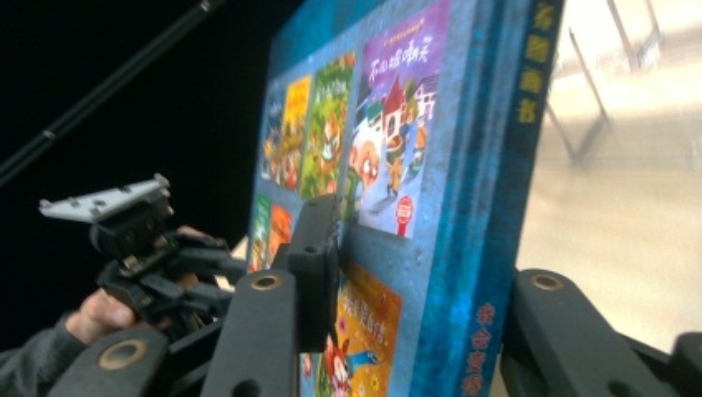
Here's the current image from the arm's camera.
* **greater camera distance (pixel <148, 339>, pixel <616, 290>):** pixel <616, 290>
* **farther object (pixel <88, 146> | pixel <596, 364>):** pixel <88, 146>
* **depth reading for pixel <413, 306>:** 7.0 cm
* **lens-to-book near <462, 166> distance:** 5.8 cm
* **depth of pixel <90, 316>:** 28.5 cm
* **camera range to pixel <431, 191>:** 6.4 cm
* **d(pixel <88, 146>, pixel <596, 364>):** 85.5 cm
